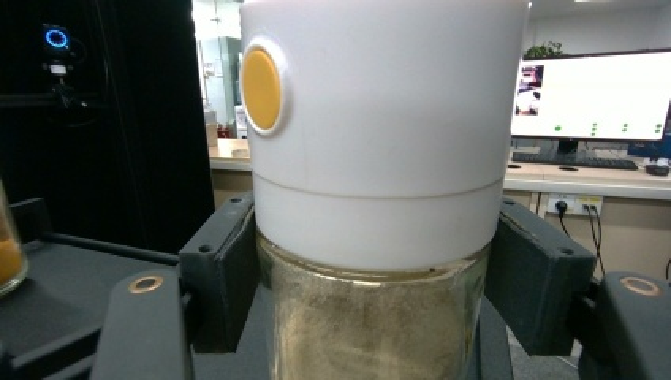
Looking at this photo, what's the depth of the spot at pixel (x=75, y=140)? Give it in cm. Round it. Format: JSON
=> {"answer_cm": 118}
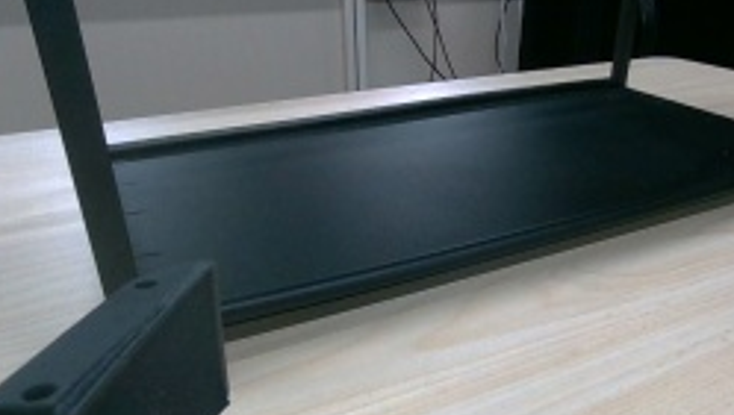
Looking at this photo, what's the depth of the spot at pixel (x=431, y=328)? Give it in cm. Round it. Format: JSON
=> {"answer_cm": 29}
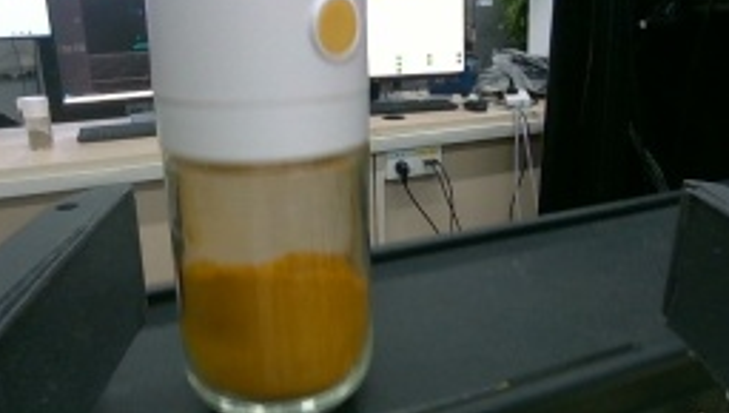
Looking at this photo, what's the depth of the spot at pixel (x=109, y=272)? Give it in cm. Round it. Format: JSON
=> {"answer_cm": 9}
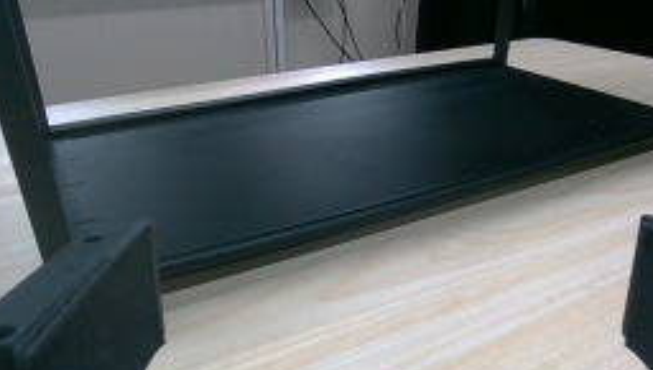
Looking at this photo, what's the depth of the spot at pixel (x=210, y=281)? Give it in cm. Round it. Format: JSON
=> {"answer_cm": 29}
